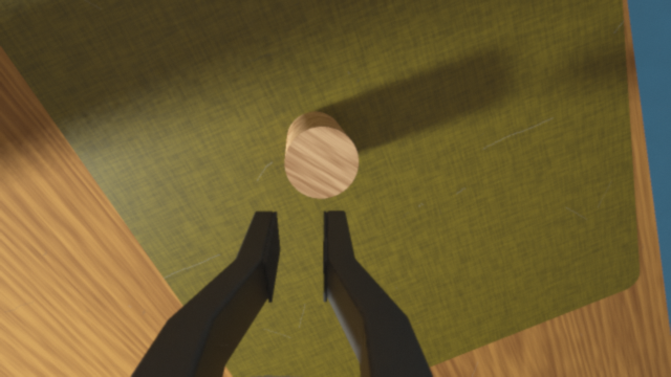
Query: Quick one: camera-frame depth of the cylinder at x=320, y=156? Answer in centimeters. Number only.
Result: 17.0
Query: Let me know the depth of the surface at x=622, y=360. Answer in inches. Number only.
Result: 13.3
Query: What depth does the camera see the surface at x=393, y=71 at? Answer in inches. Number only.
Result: 8.6
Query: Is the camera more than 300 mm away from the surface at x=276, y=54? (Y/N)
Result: N.
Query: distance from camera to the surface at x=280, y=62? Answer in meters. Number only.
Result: 0.210
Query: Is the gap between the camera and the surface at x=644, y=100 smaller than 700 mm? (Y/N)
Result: N.
